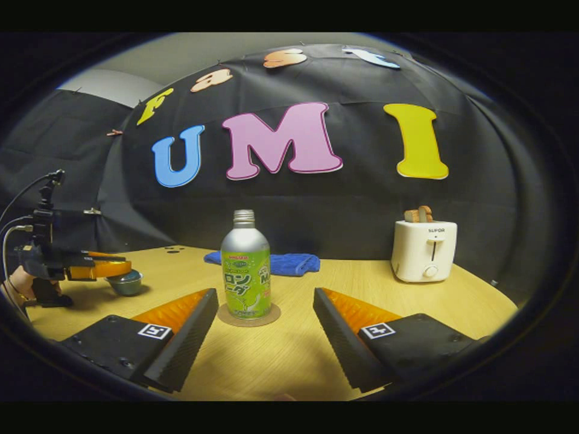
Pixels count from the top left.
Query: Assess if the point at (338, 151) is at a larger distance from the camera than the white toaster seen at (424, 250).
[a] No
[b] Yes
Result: [b] Yes
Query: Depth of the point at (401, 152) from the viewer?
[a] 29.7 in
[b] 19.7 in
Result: [b] 19.7 in
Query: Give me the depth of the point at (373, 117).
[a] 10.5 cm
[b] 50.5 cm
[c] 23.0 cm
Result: [b] 50.5 cm
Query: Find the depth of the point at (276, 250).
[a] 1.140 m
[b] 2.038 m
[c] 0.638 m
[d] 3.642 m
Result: [c] 0.638 m
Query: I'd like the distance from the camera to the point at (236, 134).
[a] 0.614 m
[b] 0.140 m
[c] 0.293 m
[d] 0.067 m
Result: [a] 0.614 m
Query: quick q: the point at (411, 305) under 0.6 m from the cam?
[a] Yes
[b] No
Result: [a] Yes
